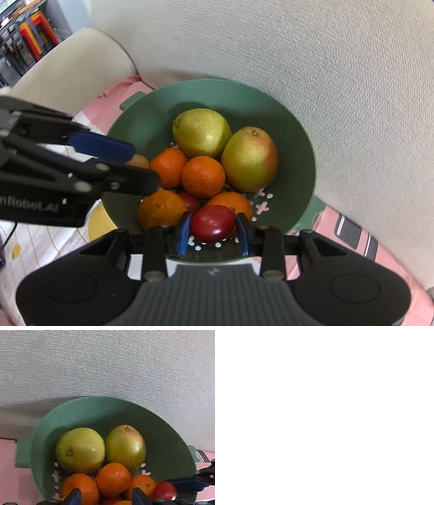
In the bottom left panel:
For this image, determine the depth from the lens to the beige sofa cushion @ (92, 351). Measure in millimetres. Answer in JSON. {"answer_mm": 231}
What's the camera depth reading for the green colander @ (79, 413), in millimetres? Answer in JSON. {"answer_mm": 254}
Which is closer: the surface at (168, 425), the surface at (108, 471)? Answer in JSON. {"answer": "surface at (108, 471)"}
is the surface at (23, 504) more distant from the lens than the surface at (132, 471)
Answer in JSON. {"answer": false}
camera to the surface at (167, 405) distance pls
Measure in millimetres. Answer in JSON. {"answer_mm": 294}
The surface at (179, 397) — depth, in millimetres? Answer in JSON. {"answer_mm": 291}
